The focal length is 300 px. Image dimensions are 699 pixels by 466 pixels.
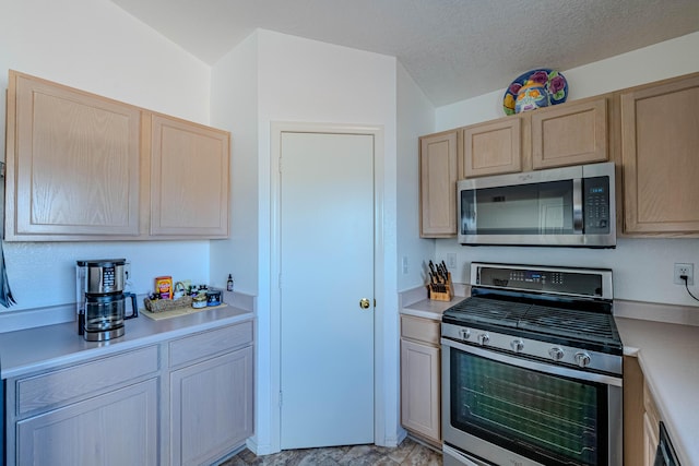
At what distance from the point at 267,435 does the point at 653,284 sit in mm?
2532

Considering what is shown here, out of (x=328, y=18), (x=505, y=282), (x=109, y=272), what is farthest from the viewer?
(x=505, y=282)

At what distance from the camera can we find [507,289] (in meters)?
2.12

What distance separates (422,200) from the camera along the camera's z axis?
234 centimetres

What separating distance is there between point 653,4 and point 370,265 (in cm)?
203

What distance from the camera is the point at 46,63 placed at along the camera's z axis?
1682 mm

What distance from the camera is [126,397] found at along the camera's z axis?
1452 mm

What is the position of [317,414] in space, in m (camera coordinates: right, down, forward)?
(-0.21, 1.20, 1.98)

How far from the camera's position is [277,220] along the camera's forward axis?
1.95 metres

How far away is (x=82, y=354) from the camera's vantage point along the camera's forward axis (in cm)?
131

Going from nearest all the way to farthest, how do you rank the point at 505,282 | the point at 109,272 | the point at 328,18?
the point at 109,272 < the point at 328,18 < the point at 505,282

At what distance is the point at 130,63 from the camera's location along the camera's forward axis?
79.3 inches

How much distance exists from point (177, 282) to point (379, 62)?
2.14 m

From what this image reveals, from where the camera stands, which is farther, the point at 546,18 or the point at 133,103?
the point at 133,103

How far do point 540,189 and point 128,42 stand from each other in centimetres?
283

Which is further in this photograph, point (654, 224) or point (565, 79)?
point (565, 79)

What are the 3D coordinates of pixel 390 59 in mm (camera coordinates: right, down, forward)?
(287, -1215, 2100)

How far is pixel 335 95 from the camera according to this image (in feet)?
6.70

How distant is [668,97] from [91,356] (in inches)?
119

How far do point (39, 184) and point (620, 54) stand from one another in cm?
336

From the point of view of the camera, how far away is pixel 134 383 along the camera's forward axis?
147 centimetres

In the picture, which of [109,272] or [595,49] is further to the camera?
[595,49]

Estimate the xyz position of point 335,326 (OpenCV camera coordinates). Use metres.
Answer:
(-0.09, 0.63, 2.00)
